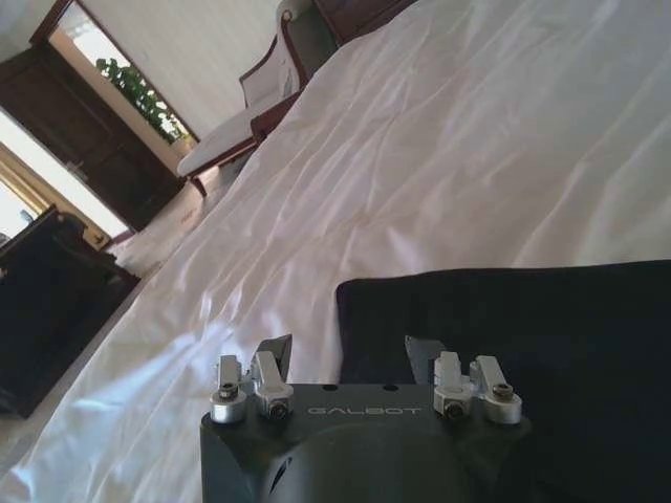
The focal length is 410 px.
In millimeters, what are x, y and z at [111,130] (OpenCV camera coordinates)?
(-2480, -1419, 4601)

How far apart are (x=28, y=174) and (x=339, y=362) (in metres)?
4.942

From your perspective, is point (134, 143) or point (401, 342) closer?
point (401, 342)

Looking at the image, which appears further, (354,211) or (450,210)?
(354,211)

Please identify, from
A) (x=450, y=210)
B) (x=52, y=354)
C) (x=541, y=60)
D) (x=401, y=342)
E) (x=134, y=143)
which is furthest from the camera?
(x=134, y=143)

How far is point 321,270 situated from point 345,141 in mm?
354

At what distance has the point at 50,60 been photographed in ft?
13.964

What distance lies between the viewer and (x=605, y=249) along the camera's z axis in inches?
11.34

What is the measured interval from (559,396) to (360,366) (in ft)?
0.495

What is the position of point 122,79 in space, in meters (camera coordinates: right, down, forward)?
(-2.430, -2.059, 4.728)

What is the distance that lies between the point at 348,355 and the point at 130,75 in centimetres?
535.1

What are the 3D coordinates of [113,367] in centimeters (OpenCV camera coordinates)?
(-30.7, 15.8, 57.6)

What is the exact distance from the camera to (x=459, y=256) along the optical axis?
363 mm

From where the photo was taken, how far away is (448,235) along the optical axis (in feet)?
1.277

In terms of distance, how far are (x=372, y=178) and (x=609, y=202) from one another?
0.297m

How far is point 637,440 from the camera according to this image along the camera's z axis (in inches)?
7.68

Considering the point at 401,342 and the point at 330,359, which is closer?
the point at 401,342

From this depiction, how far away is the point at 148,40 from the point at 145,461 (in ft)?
14.322

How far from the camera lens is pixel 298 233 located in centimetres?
59.4

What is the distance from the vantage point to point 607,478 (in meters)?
0.192

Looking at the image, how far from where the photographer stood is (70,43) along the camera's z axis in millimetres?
4392

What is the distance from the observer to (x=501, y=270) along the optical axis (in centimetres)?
32.3

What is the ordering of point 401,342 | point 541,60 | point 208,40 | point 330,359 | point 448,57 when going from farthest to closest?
1. point 208,40
2. point 448,57
3. point 541,60
4. point 330,359
5. point 401,342
